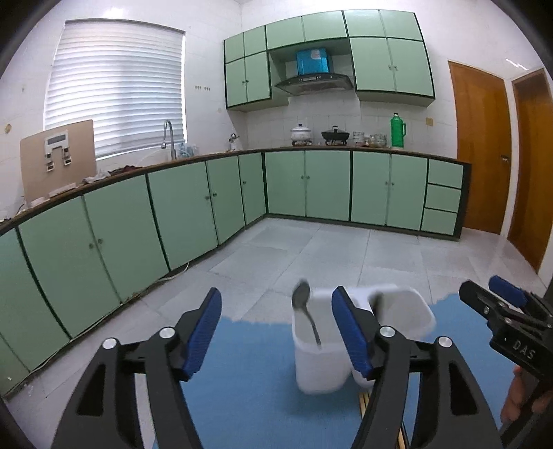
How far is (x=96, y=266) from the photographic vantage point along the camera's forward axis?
83.1cm

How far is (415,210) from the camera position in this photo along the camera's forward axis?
1631 mm

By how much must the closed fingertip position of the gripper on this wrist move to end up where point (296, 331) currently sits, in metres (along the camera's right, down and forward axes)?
(0.019, 0.057, 0.055)

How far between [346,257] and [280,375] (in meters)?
1.353

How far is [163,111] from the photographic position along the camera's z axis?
4.948 ft

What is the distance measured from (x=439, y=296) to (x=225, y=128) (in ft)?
8.676

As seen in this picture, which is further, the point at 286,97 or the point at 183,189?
the point at 286,97

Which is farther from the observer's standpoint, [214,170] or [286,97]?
[286,97]

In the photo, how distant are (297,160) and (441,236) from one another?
1.629m

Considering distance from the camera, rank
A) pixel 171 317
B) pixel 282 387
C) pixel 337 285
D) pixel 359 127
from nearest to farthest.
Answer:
pixel 282 387
pixel 171 317
pixel 337 285
pixel 359 127

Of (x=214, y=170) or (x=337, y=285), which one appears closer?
(x=337, y=285)

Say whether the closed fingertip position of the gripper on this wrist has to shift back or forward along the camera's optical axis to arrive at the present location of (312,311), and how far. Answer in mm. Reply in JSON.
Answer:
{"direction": "forward", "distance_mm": 87}

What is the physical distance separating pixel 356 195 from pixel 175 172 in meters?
1.545

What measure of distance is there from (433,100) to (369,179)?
1.074 m

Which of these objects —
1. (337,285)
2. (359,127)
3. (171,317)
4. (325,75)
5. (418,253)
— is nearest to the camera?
(171,317)

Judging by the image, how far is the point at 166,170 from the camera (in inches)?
46.24

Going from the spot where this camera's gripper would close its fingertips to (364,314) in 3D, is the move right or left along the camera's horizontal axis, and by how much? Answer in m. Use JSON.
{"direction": "right", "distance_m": 0.041}

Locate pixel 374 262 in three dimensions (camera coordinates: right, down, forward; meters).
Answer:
(0.704, 0.195, 1.398)

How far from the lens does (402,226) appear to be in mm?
1754

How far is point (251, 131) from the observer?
263.0cm

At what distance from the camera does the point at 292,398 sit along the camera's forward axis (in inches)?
8.30

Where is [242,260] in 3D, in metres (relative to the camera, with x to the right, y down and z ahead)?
(-0.249, 0.192, 1.557)

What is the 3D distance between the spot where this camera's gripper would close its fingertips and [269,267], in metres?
1.330

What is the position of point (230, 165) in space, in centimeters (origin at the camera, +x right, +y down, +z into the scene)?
(-38.9, -59.7, 171.4)

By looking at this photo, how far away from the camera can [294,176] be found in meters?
2.090

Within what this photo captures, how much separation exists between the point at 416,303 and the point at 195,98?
240.8 cm

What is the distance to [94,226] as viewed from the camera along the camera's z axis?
0.807 metres
